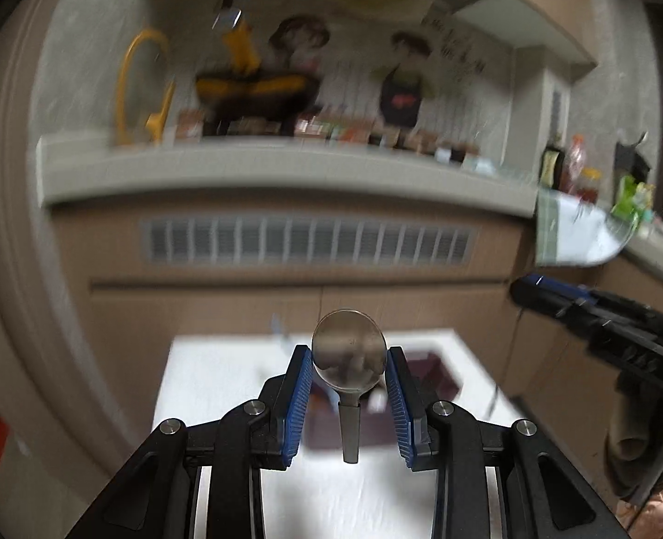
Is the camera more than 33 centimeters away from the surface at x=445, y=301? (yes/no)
Yes.
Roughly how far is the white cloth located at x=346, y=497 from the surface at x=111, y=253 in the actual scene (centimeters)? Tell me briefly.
Best guess: 49.0 centimeters.
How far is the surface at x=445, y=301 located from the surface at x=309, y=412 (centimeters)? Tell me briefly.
approx 39.3 centimeters
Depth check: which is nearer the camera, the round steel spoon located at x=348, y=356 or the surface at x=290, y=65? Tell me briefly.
The round steel spoon located at x=348, y=356, it seems.
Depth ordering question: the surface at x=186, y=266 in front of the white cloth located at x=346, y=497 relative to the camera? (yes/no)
No.
